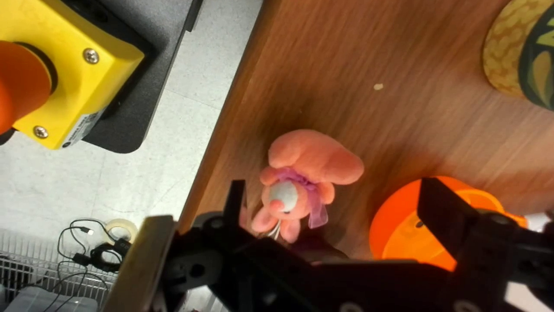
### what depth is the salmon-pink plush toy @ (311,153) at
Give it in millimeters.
The camera is 177 millimeters from the salmon-pink plush toy @ (311,153).

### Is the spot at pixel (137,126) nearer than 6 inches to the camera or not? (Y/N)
N

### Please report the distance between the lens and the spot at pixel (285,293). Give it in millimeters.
78 millimeters.

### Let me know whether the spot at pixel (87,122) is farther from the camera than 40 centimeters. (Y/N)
N

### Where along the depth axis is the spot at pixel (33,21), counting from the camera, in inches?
Somewhere near 6.0 inches.

